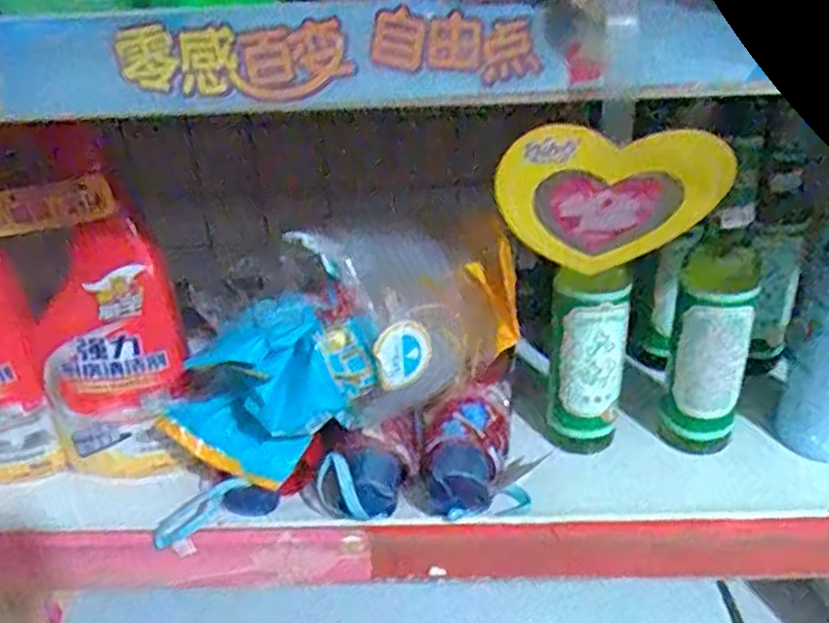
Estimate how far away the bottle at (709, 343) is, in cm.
48.4
